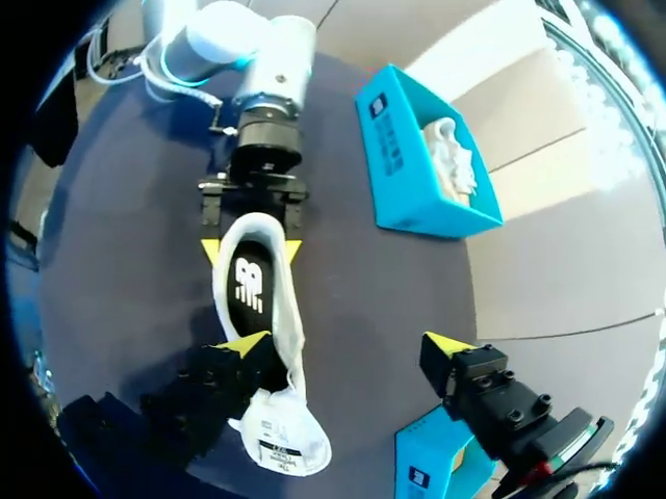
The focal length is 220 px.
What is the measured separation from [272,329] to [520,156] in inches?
89.79

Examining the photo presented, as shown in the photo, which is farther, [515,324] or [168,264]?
[515,324]

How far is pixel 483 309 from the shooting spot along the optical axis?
4.393 feet

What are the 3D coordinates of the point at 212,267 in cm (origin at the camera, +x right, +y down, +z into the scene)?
(-17.0, 1.5, 24.0)

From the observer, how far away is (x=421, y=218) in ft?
1.190

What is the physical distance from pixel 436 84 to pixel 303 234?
74.56 inches

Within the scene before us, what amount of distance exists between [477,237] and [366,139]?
4.251 ft

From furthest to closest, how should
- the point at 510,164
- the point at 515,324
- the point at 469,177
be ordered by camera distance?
the point at 510,164 > the point at 515,324 > the point at 469,177

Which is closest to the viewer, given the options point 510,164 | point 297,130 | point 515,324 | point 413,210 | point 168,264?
point 297,130

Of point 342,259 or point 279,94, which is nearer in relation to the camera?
point 279,94

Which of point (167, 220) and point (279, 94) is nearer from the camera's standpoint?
point (279, 94)

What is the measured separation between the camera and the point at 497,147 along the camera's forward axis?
1.553 m

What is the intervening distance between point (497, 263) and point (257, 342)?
154.4cm

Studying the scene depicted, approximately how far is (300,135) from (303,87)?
101mm

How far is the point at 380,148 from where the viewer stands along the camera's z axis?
383mm

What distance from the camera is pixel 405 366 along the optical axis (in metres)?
0.363

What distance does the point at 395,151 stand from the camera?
13.64 inches

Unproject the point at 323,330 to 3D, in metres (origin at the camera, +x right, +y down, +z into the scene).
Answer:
(-0.035, 0.106, 0.300)

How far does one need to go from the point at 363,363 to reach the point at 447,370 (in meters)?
0.272

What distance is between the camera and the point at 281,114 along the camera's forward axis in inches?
8.17

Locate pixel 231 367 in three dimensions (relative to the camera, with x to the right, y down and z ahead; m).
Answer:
(-0.042, 0.040, 0.064)

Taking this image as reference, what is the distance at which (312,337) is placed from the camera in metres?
0.290

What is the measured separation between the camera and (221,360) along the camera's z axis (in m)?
0.065
